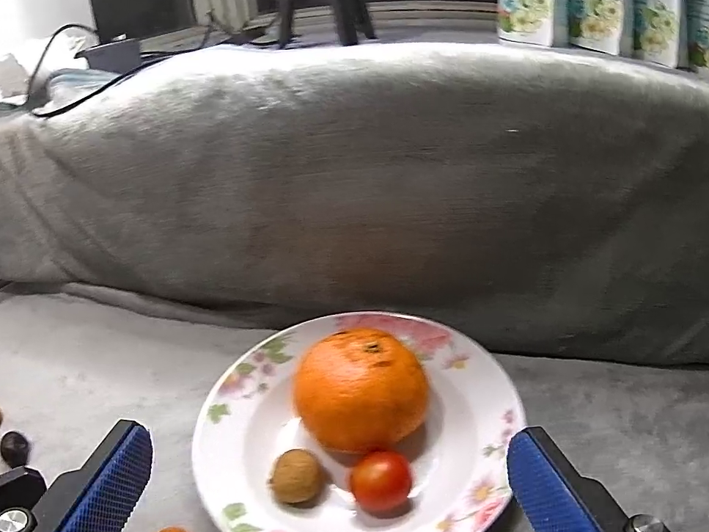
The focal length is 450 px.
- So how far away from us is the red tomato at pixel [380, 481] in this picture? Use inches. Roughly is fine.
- ~8 inches
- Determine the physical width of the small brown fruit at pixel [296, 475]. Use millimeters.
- ~28 millimeters
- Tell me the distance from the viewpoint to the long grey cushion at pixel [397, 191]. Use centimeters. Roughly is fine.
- ~25 centimeters
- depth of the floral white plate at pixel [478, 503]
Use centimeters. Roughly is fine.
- ~19 centimeters
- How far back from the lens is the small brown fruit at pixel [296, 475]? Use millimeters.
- ~220 millimeters
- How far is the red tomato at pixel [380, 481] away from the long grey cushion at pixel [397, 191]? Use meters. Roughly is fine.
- ~0.16 meters
